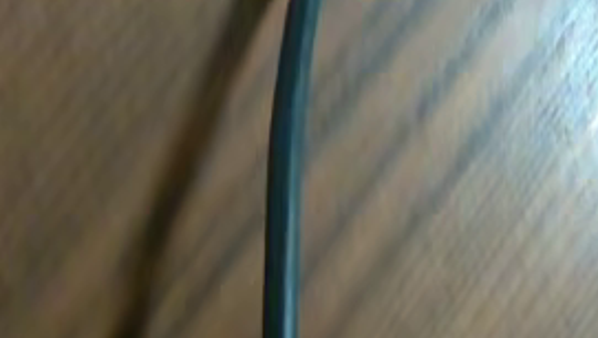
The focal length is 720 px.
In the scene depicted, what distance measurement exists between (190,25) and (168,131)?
15mm

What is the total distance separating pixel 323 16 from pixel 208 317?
0.045 meters

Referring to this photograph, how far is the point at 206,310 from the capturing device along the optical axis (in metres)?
0.098

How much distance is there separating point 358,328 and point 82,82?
5.1 centimetres

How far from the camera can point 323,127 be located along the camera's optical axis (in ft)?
0.333

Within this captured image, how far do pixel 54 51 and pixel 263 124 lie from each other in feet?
0.097

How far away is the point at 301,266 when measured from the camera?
10.1cm

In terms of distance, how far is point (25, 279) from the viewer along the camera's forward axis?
0.309 ft

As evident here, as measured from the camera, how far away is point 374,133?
103mm

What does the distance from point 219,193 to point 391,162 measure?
0.025 meters

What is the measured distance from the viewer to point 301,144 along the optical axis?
97mm

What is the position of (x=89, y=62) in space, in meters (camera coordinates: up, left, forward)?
(0.014, 0.028, 0.096)

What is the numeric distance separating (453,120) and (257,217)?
1.26 inches

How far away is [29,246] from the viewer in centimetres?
9.4

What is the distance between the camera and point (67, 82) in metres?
0.095

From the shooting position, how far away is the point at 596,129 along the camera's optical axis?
0.358 feet

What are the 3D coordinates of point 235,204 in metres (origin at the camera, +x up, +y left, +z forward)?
(-0.005, 0.009, 0.099)

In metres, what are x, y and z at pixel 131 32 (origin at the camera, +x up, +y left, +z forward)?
(0.018, 0.023, 0.097)
